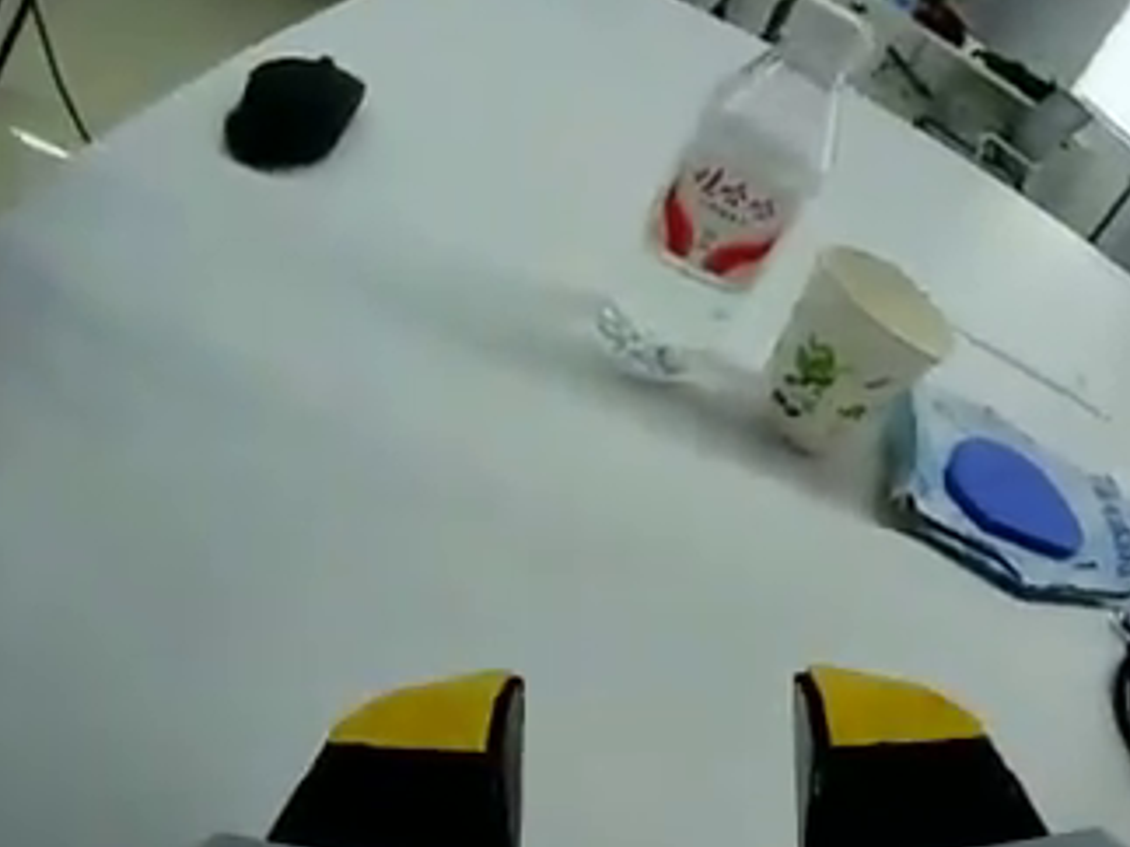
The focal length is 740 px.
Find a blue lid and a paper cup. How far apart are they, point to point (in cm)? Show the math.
Blue lid: at (998, 484), depth ≈ 38.1 cm
Paper cup: at (865, 334), depth ≈ 29.9 cm
Difference across the image ≈ 13.2 cm
Depth difference = 38.1 - 29.9 = 8.2 cm
Total distance = √(difference across the image² + depth difference²) = √(13.2² + 8.2²) = 15.5 cm
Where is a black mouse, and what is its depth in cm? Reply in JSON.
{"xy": [292, 117], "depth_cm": 31.8}
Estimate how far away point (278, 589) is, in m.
0.191
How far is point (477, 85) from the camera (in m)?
0.478
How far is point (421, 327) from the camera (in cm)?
29.5
